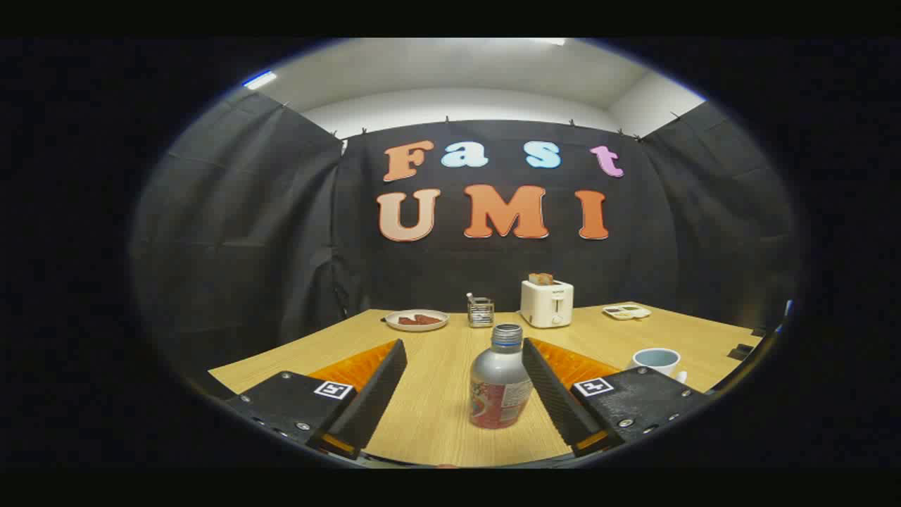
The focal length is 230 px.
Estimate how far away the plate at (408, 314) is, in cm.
70.8
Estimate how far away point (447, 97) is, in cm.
94.2
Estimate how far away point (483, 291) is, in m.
0.82
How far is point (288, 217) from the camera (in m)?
0.68
